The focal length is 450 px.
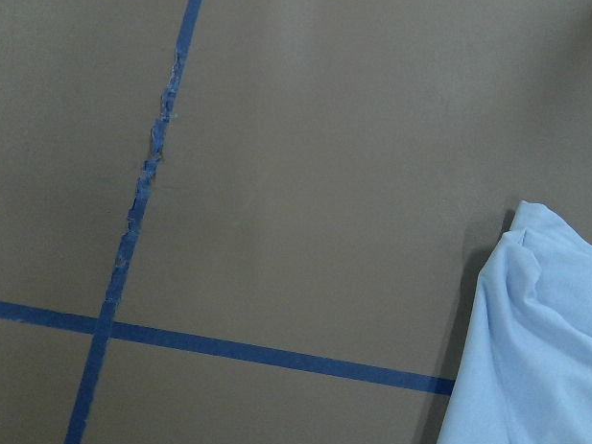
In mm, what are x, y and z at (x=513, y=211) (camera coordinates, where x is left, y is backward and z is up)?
(-158, -324, 8)

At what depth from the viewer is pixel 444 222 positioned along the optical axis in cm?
31.6

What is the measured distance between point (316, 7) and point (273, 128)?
11.0 cm

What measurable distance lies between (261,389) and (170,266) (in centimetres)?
9.7

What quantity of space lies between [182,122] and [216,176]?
4.7 cm

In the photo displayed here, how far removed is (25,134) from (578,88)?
0.415 m

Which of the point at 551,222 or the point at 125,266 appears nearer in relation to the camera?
the point at 125,266

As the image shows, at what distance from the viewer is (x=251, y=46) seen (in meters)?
0.335

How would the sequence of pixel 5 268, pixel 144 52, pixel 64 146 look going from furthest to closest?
pixel 144 52
pixel 64 146
pixel 5 268

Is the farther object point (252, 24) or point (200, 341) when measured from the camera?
point (252, 24)

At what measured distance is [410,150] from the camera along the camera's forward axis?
32.7cm

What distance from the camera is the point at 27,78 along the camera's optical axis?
1.018 feet

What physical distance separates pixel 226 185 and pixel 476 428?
0.223 metres

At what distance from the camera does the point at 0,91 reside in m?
0.306

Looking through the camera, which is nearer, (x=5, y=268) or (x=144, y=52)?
(x=5, y=268)

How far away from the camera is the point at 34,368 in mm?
264

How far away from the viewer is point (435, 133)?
1.091ft

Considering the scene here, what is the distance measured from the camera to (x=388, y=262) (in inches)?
11.94

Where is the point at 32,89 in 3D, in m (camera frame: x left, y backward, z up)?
(0.182, -0.308, 0.092)

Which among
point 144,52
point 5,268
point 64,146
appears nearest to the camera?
point 5,268

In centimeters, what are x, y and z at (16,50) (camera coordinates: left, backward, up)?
(19.7, -31.5, 12.2)

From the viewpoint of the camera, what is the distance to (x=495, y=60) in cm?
35.5

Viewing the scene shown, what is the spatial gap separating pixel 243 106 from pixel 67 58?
129 millimetres
